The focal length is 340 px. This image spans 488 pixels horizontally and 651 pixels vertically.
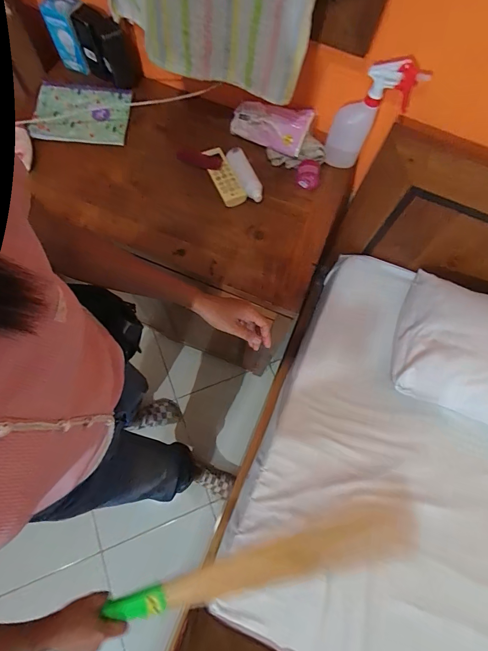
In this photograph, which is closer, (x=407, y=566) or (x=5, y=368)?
(x=5, y=368)

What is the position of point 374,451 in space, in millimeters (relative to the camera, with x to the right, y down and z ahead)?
(323, 312, 855)

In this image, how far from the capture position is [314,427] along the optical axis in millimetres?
874

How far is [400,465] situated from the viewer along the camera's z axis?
33.40 inches

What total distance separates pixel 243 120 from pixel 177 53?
0.206 m

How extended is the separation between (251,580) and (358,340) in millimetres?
612

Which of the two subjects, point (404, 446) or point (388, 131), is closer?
point (388, 131)

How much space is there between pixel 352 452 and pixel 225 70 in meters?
0.870

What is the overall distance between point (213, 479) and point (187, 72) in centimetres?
116.6

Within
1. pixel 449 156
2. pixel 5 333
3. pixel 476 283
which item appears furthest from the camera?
pixel 476 283

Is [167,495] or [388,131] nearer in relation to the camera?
[388,131]

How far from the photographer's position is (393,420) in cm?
87.3

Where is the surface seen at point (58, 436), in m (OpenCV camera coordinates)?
(-0.176, 0.105, 0.327)

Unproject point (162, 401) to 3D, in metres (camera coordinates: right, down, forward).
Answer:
(-0.316, 0.291, 1.329)

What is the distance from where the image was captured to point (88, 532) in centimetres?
119.3

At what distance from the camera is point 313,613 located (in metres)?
0.758

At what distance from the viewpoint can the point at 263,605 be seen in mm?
749

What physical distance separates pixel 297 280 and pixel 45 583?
118.4 centimetres

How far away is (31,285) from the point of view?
0.254 m

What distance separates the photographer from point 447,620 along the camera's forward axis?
29.87 inches

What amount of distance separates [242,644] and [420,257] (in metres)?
1.037

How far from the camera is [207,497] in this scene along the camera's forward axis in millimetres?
1261

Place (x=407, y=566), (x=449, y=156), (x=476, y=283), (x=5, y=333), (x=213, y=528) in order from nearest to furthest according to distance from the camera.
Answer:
(x=5, y=333) < (x=449, y=156) < (x=407, y=566) < (x=476, y=283) < (x=213, y=528)
